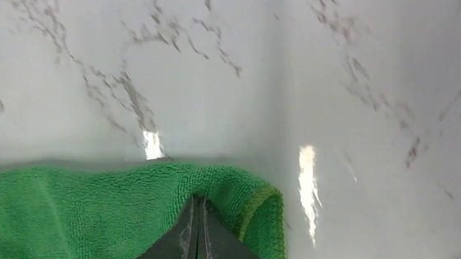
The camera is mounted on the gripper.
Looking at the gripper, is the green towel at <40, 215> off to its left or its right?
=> Should be left.
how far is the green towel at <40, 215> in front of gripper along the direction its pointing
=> 0.4 inches.
